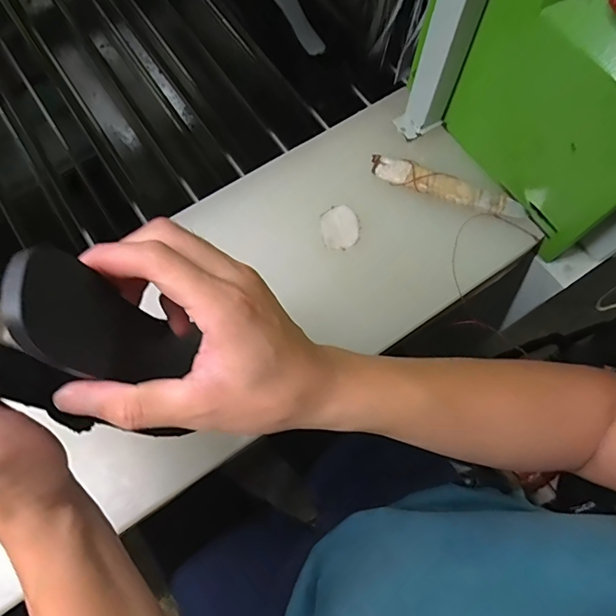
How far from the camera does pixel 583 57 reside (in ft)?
1.151

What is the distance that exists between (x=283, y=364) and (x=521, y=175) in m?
0.356

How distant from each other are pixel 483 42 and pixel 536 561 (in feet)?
1.360

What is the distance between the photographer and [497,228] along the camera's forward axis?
0.491m

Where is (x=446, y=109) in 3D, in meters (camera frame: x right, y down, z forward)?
(0.150, -0.214, 0.508)

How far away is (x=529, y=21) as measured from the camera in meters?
0.374

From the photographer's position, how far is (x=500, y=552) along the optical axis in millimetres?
291

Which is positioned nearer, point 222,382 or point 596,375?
point 222,382

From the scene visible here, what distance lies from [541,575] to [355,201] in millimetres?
359

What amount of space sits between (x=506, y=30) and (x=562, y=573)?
1.324 feet

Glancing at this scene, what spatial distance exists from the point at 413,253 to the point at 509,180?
12.9cm

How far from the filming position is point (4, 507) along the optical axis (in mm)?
228

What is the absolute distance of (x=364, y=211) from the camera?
489 mm

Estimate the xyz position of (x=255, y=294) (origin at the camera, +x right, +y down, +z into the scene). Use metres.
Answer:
(-0.029, -0.007, 0.255)

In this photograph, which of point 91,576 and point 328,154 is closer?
point 91,576

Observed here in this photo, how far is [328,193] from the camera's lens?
505mm

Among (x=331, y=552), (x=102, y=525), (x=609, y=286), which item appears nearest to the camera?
(x=102, y=525)

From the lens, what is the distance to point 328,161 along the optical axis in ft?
1.732

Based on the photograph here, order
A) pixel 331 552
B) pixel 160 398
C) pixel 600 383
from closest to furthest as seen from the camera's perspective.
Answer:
pixel 160 398 → pixel 600 383 → pixel 331 552

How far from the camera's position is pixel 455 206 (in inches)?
19.22

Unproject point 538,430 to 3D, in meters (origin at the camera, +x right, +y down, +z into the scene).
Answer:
(0.154, 0.082, 0.312)

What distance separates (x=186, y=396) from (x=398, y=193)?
342 millimetres

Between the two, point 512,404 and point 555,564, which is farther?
point 512,404
